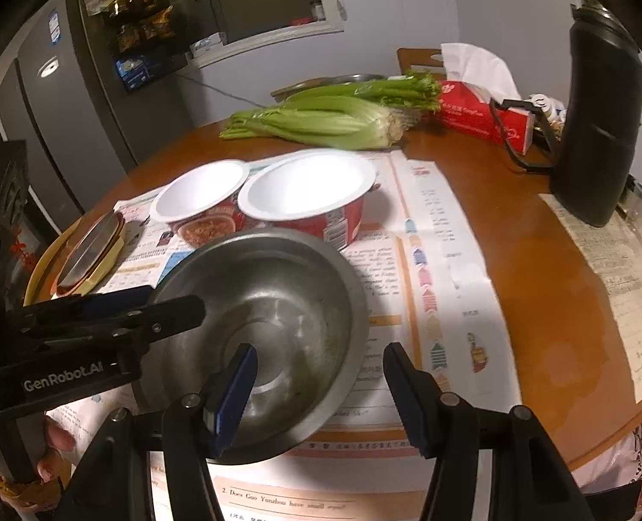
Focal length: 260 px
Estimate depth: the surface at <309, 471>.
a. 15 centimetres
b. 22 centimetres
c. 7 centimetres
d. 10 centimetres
d.
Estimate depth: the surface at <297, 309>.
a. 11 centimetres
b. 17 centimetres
b.
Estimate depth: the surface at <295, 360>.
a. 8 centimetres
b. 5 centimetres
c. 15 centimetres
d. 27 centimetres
c.
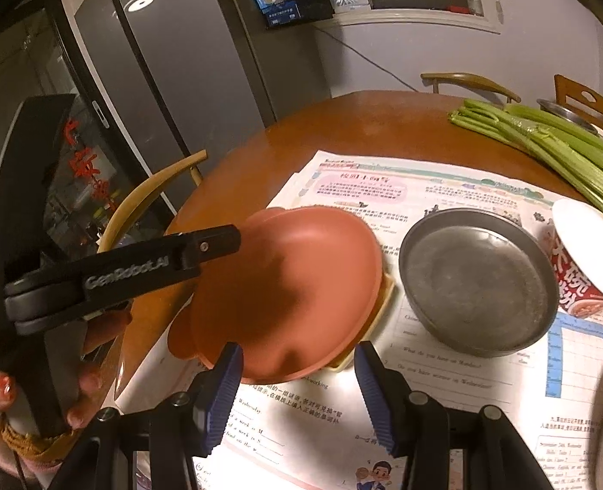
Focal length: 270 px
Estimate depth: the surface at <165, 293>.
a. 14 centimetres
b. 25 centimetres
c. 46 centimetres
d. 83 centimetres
b.
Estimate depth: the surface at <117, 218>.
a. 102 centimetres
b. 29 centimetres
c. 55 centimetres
c.
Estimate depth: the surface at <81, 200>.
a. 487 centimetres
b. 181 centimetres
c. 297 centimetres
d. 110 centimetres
d.
